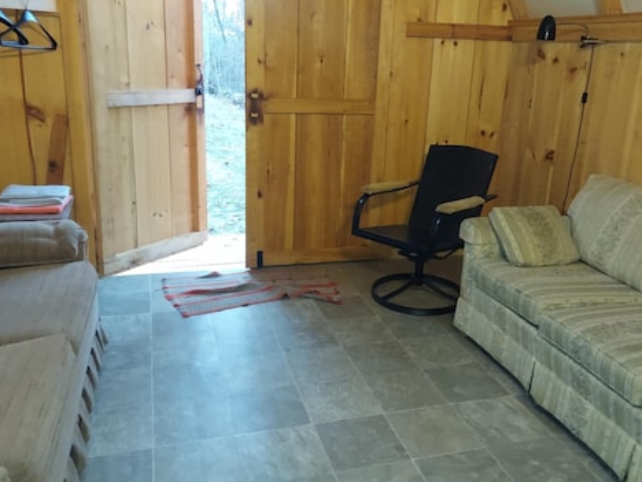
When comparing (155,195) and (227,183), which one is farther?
(227,183)

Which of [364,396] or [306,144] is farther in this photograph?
[306,144]

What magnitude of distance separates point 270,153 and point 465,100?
1356mm

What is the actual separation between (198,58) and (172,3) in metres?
0.38

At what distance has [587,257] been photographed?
2.67m

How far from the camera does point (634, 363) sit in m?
1.85

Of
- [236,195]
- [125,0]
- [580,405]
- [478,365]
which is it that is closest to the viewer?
[580,405]

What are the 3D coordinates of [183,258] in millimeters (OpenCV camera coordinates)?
(-927, 117, 3961)

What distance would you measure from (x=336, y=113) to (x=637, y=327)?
2163 millimetres

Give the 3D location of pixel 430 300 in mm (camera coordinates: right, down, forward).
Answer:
(634, 341, 3349)

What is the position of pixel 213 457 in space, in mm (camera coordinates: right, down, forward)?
(-364, 736, 2022)

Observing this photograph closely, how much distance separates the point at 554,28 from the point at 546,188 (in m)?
1.01

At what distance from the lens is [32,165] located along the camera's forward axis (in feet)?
10.5

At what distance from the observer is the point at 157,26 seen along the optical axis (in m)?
3.61

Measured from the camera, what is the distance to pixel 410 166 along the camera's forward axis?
3840mm

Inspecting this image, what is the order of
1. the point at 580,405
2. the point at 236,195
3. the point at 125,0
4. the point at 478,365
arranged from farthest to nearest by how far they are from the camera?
the point at 236,195
the point at 125,0
the point at 478,365
the point at 580,405

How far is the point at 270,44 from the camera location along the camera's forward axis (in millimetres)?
3374

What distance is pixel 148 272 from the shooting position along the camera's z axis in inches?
144

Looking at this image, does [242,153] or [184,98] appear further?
[242,153]

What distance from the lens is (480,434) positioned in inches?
85.6

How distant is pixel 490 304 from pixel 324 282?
1.18 m

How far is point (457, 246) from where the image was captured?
3.13 m

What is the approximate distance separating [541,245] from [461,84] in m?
1.52
